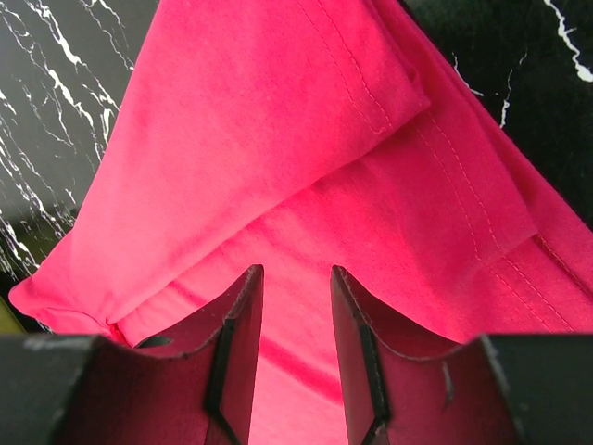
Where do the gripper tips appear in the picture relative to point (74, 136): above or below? below
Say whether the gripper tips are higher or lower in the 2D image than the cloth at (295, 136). lower
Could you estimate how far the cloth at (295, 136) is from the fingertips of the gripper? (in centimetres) 5.9 cm
